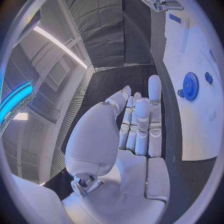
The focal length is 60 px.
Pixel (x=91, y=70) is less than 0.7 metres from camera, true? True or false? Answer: false
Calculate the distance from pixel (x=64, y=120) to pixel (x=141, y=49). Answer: Approximately 2.045 metres.
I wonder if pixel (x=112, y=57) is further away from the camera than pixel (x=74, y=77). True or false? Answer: false
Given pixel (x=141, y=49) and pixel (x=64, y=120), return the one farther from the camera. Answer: I'd go with pixel (x=64, y=120).
